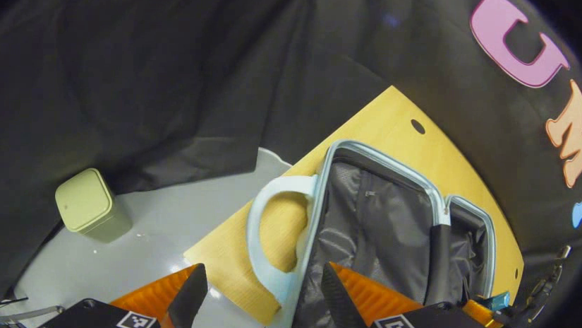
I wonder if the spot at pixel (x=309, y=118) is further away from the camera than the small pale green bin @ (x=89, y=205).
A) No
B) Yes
B
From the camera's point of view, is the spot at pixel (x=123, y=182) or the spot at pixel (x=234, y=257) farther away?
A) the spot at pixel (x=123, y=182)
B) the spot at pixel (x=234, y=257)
A
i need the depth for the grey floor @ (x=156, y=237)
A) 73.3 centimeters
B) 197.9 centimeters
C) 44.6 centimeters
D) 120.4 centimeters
A
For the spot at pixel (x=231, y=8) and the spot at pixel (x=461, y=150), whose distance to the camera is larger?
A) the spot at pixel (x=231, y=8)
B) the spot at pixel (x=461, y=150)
B
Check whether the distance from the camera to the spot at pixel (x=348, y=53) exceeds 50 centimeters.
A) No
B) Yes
B
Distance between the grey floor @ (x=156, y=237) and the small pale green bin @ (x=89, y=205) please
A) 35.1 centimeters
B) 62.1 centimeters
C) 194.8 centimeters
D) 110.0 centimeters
A
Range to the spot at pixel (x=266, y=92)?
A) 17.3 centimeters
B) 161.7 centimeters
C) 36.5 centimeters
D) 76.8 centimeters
D
